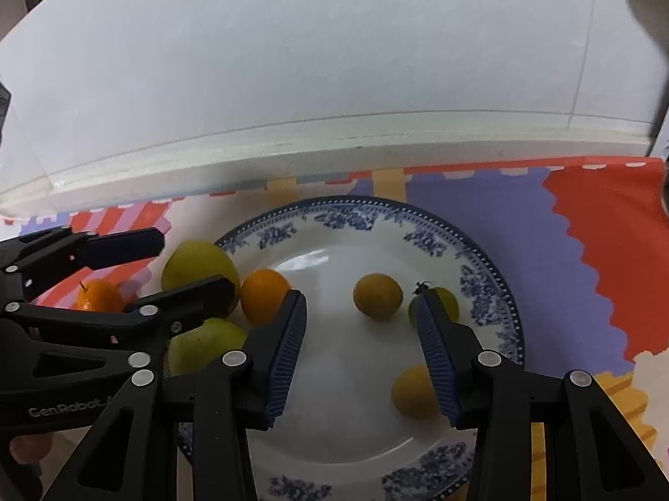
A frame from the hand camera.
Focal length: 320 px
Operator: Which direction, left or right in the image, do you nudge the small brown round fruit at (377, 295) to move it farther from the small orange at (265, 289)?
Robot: right
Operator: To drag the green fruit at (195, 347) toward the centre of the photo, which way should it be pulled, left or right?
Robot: right
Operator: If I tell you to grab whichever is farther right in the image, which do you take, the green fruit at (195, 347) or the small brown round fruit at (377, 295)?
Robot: the small brown round fruit
